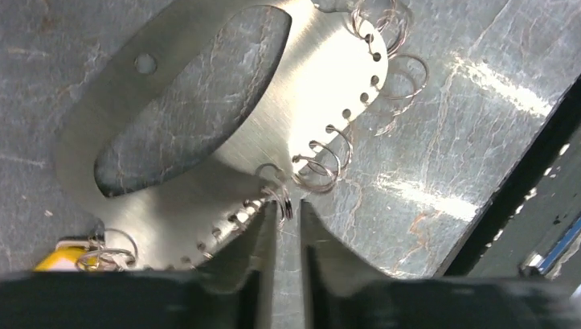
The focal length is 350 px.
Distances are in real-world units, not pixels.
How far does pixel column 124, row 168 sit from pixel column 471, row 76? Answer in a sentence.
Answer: From pixel column 471, row 76 to pixel column 124, row 168 it is 6.5 inches.
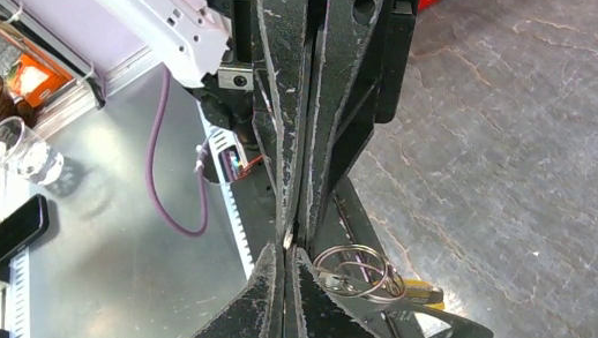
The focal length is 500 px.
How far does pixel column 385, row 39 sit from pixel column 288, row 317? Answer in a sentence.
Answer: From pixel column 288, row 317 to pixel column 385, row 39 it is 4.9 inches.
